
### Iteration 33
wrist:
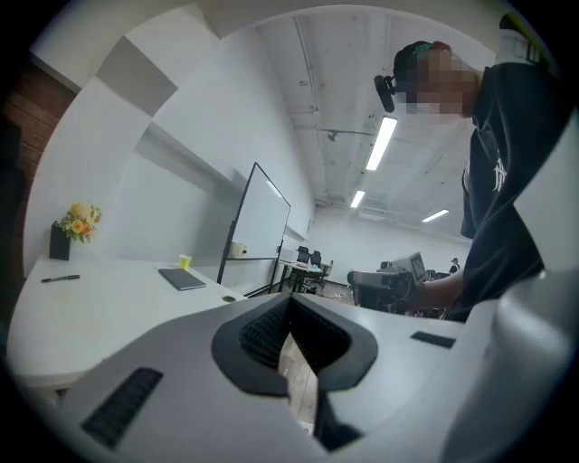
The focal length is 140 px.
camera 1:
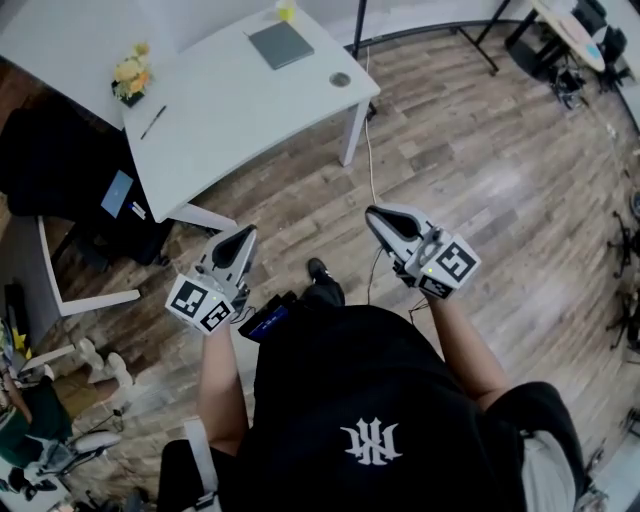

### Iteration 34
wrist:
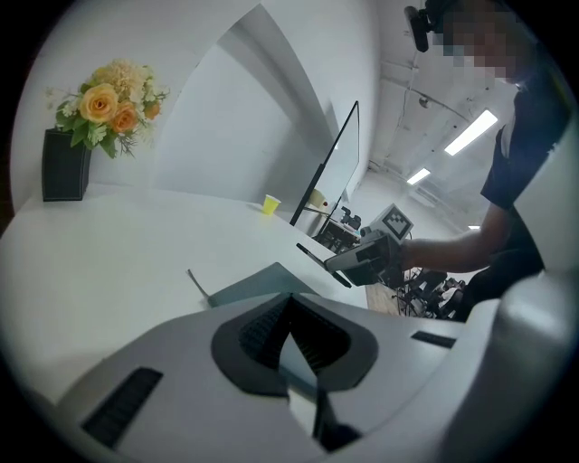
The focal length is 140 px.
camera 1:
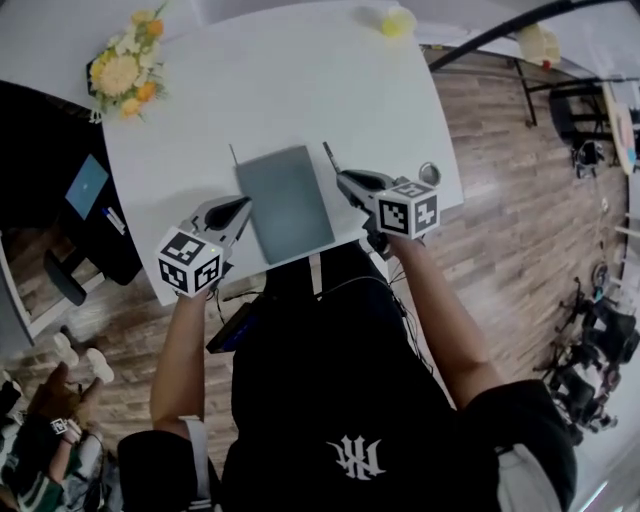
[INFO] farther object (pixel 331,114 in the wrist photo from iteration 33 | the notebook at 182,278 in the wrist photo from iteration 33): pixel 331,114 in the wrist photo from iteration 33
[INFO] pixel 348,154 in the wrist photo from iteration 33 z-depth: 2.7 m
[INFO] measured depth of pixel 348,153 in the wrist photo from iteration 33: 2.7 m
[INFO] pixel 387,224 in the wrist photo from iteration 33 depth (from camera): 4.7 m
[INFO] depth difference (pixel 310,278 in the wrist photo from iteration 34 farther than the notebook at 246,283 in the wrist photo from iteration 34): 0.1 m
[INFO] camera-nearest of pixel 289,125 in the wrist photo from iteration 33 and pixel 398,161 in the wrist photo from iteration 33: pixel 289,125 in the wrist photo from iteration 33
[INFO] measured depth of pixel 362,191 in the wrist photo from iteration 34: 4.5 m
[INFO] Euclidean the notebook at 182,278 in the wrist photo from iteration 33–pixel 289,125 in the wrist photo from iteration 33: 2.5 m
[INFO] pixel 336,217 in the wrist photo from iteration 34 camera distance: 2.6 m
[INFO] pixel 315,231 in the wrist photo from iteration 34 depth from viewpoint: 3.3 m
